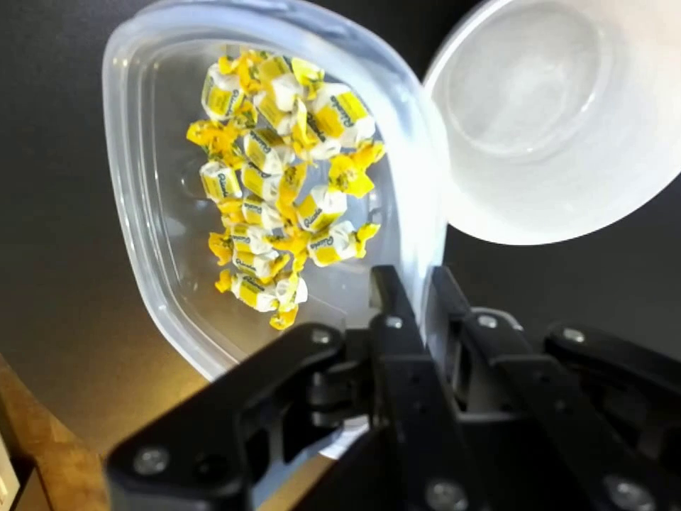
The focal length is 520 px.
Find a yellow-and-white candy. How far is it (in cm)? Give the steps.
Pixel: (331, 203)
Edges: (301, 227), (338, 190)
Span in the image = sqrt((338 - 301)^2 + (227 - 190)^2) = 52 px
Real span: about 1.9 cm
Distance from the camera = focal length * real span / span in the image = 520 * 1.9 / 52 = 19.0 cm
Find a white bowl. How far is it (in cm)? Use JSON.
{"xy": [577, 84], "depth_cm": 33.9}
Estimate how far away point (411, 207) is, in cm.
15.5
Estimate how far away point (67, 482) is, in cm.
218.6
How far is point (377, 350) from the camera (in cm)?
11.4
